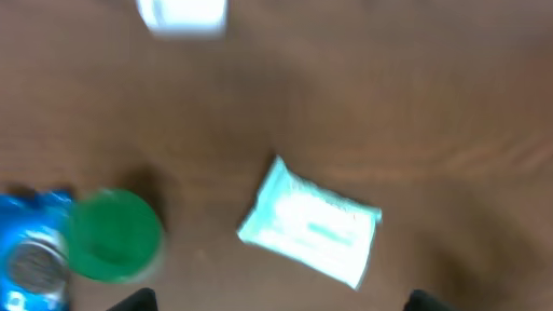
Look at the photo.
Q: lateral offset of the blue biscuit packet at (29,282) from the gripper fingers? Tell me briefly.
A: 19.8 cm left, approximately.
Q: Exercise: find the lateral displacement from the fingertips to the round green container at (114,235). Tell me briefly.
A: 11.6 cm left, approximately.
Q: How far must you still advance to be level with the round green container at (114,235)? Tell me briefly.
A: Roughly 13.7 cm.
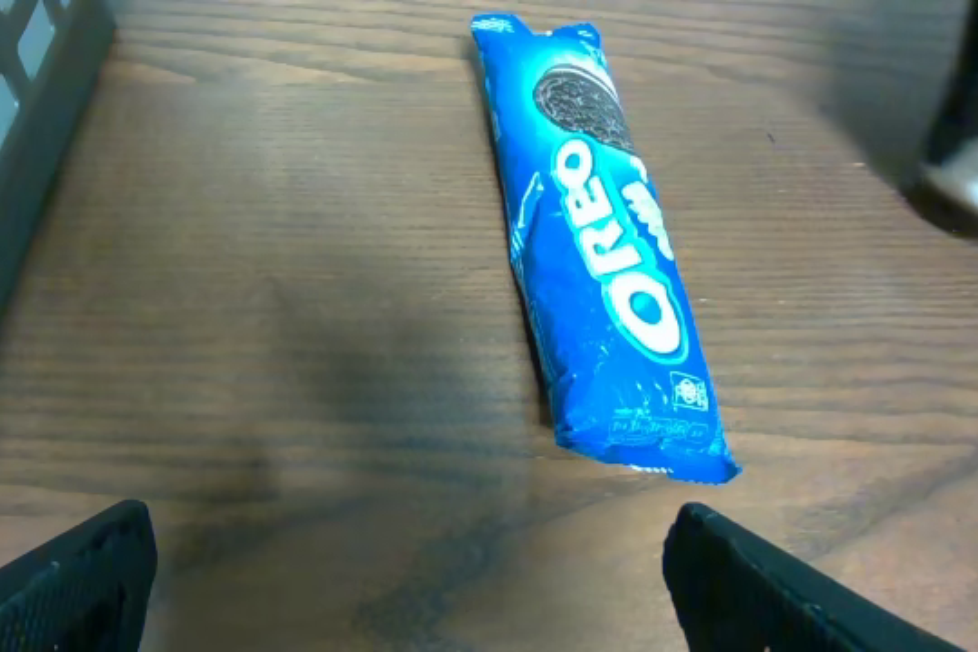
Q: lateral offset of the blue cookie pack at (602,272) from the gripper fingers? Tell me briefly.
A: 6.4 cm right, approximately.
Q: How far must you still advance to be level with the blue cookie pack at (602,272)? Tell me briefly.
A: Roughly 10.7 cm.
